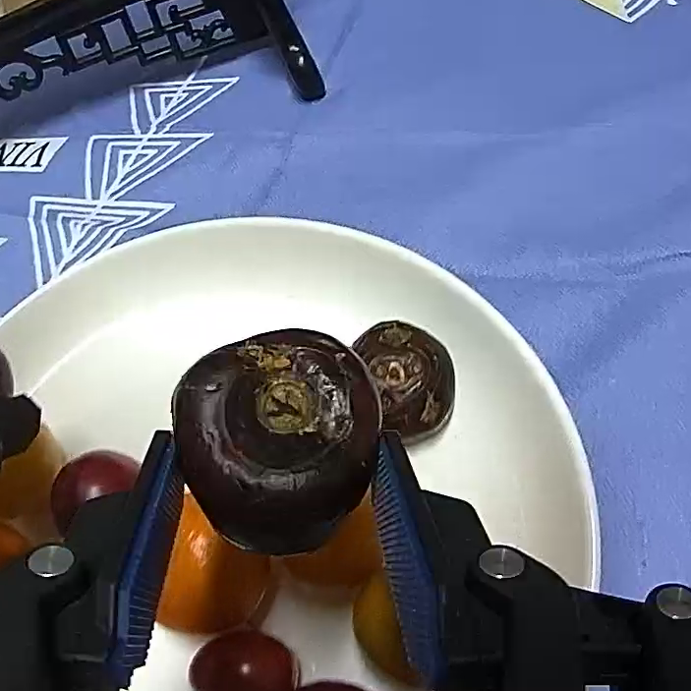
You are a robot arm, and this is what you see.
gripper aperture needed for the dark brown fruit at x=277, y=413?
approx. 1.5 inches
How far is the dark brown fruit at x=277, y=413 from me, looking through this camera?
approx. 4.4 inches
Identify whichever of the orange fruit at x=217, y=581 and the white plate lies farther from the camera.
the white plate
